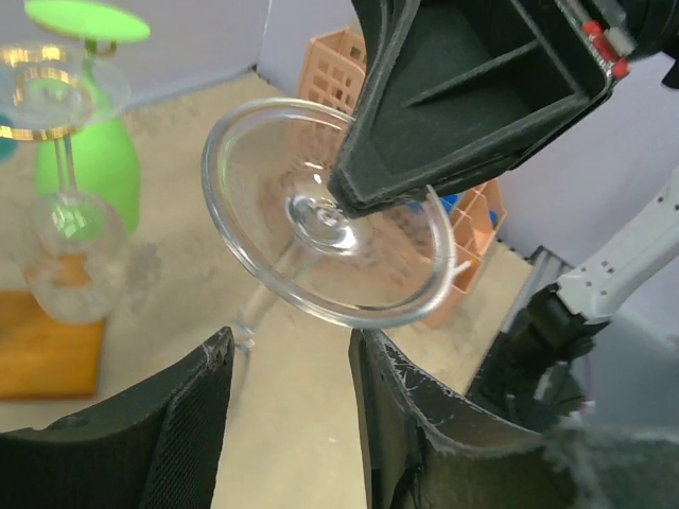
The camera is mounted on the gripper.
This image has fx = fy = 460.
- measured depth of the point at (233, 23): 91.1 cm
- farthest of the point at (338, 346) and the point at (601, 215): The point at (601, 215)
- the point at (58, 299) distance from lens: 30.8 cm
